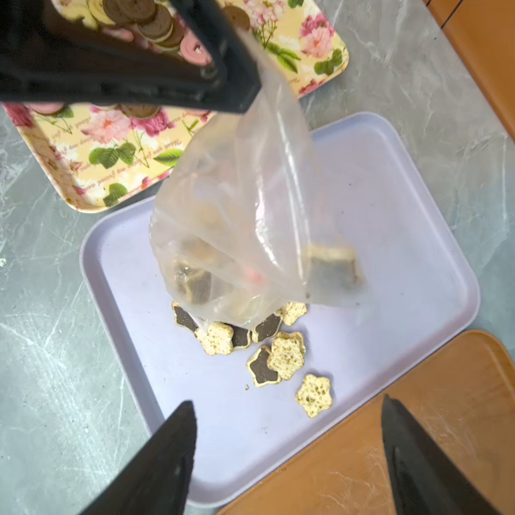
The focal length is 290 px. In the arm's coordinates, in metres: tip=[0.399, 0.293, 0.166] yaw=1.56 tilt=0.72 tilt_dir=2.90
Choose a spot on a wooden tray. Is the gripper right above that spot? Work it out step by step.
Wooden tray: pixel (464, 392)
Spot straight below the gripper: (257, 362)
Gap right in the picture ≈ 0.194 m
Gap up in the picture ≈ -0.028 m
Picture right, in the arm's axes = (cos(yaw), sin(yaw)) = (cos(1.56), sin(1.56)) = (0.011, 1.000)
Picture up, in the arm's axes = (-sin(yaw), cos(yaw)) = (-1.000, 0.011)
Move = gap right × picture right + gap up × picture up = 0.194 × (0.011, 1.000) + (-0.028) × (-1.000, 0.011) = (0.030, 0.194) m
New position = tip + move = (0.399, 0.293) + (0.030, 0.194) = (0.429, 0.487) m
Distance to move = √(0.030² + 0.194²) = 0.196 m
Lined up (within 0.02 m)? 0.196 ≥ 0.02, so no
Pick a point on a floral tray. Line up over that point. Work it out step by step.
Floral tray: pixel (103, 154)
Spot straight below the gripper: (257, 362)
Gap right in the picture ≈ -0.137 m
Gap up in the picture ≈ 0.159 m
Picture right, in the arm's axes = (cos(yaw), sin(yaw)) = (cos(1.56), sin(1.56)) = (0.011, 1.000)
Picture up, in the arm's axes = (-sin(yaw), cos(yaw)) = (-1.000, 0.011)
Move = gap right × picture right + gap up × picture up = -0.137 × (0.011, 1.000) + 0.159 × (-1.000, 0.011) = (-0.161, -0.135) m
New position = tip + move = (0.399, 0.293) + (-0.161, -0.135) = (0.238, 0.158) m
Distance to move = √((-0.161)² + (-0.135)²) = 0.210 m
Already lined up (within 0.02 m)? 0.210 ≥ 0.02, so no
